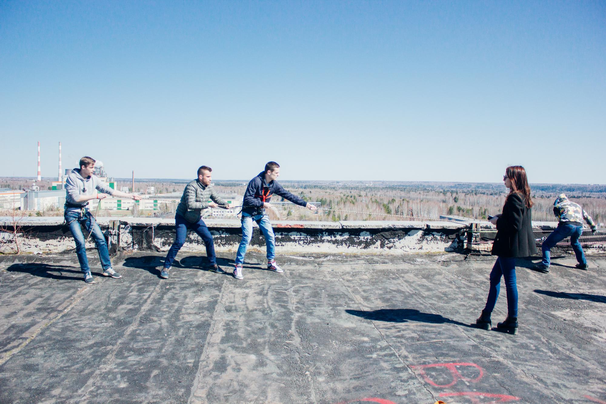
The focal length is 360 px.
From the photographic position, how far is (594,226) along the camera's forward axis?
618 cm

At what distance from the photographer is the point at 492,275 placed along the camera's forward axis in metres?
3.70

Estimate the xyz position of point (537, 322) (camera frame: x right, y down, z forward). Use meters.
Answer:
(2.52, 1.30, 3.84)

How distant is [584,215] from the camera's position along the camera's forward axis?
6.02m

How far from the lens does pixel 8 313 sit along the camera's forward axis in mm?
3602

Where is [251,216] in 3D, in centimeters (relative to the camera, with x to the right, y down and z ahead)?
(-74, 21, 517)

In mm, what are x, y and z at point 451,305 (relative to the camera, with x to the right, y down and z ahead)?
(1743, 1220, 4199)

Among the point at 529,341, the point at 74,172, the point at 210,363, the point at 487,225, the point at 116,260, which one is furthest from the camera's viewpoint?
the point at 487,225

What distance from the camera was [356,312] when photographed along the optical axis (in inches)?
153

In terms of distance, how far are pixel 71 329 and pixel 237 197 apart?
123 ft

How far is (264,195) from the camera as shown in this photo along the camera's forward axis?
5.22 meters

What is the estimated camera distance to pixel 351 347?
3131mm

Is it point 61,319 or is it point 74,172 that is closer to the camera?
point 61,319

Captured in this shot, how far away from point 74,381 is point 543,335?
13.5 ft

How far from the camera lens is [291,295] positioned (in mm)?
4316

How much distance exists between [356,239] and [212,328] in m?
3.46

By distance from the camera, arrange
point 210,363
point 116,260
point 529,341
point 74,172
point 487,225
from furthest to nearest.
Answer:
point 487,225, point 116,260, point 74,172, point 529,341, point 210,363

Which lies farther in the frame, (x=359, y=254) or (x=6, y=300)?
(x=359, y=254)

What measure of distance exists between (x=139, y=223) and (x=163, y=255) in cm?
68

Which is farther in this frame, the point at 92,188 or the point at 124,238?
the point at 124,238

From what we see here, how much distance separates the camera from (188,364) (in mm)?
2795

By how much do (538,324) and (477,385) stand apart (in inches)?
67.1

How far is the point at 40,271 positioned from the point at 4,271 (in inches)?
18.2
